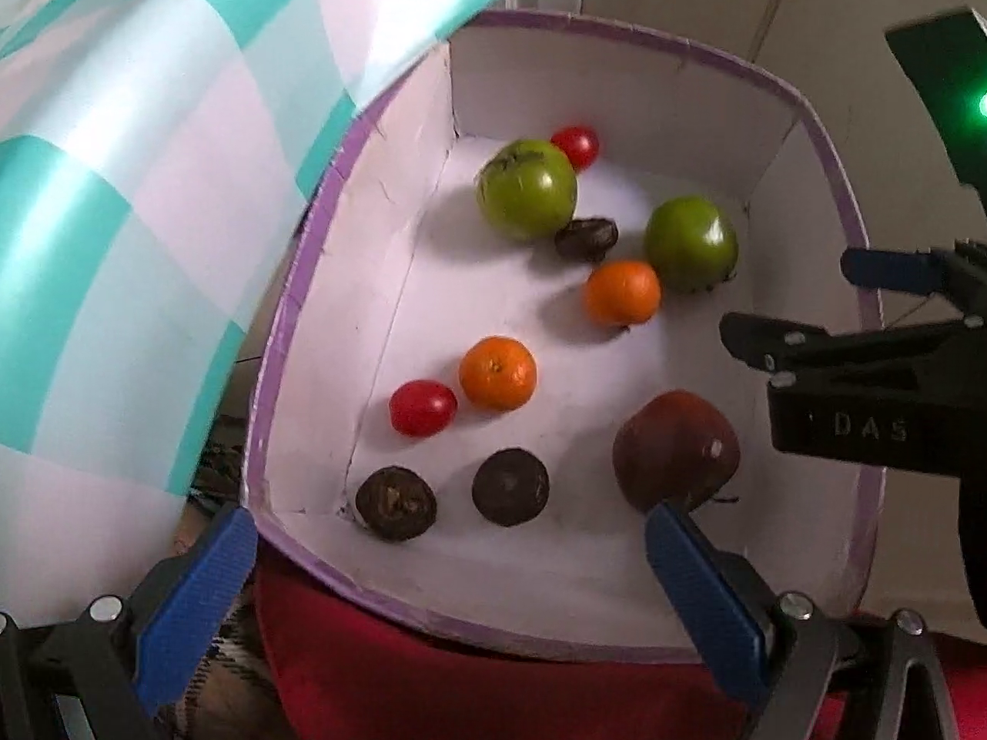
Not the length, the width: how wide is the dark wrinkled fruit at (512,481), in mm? 36 millimetres
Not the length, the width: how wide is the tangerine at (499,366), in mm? 38 millimetres
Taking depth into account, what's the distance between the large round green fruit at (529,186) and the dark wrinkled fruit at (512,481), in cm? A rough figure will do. 15 centimetres
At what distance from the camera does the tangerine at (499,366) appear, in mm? 226 millimetres
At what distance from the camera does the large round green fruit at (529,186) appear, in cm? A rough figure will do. 24 centimetres
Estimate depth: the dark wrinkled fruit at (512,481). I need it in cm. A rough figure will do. 21 centimetres
